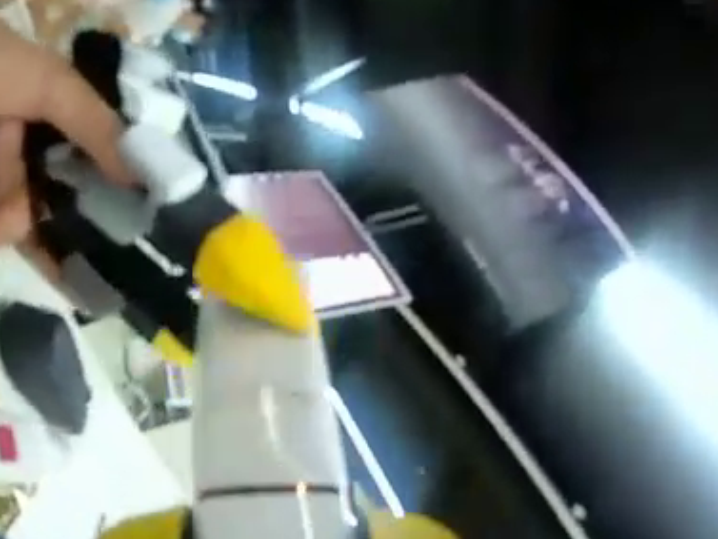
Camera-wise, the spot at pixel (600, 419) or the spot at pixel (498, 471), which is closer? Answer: It looks like the spot at pixel (600, 419) is nearer.
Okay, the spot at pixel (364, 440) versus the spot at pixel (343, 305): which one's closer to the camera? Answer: The closer one is the spot at pixel (343, 305).
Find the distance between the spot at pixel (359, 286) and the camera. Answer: The spot at pixel (359, 286) sits about 0.62 meters away.
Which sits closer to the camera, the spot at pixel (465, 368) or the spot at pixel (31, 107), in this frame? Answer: The spot at pixel (31, 107) is nearer.
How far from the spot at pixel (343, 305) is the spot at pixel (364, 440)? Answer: Estimated: 4.86 meters.
